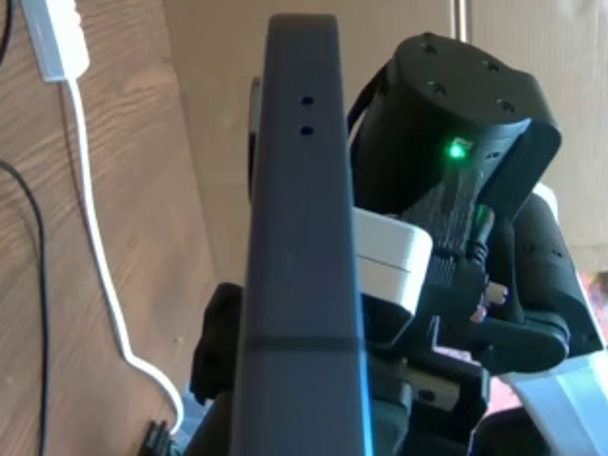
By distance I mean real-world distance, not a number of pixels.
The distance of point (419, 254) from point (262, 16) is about eighty-four centimetres.
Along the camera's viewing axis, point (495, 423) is forty-eight centimetres out.
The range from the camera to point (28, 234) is fifty centimetres.
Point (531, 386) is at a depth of thirty-six centimetres.
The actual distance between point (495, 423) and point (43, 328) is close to thirty-six centimetres.
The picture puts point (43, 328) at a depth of fifty-two centimetres.
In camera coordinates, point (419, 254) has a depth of seventeen centimetres.
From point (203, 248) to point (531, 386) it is seventy-five centimetres.
